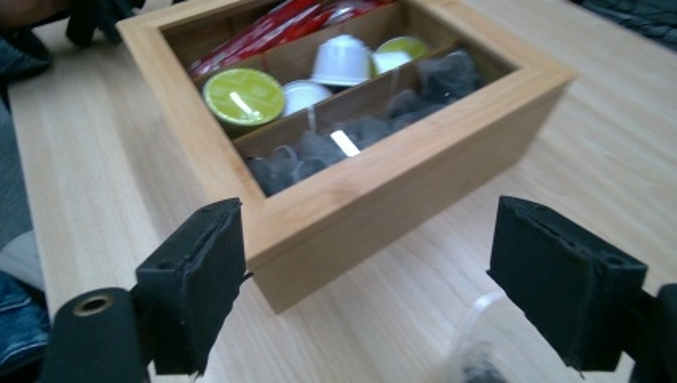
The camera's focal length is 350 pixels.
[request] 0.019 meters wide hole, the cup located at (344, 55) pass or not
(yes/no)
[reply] No
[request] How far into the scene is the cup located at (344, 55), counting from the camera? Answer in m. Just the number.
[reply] 0.255
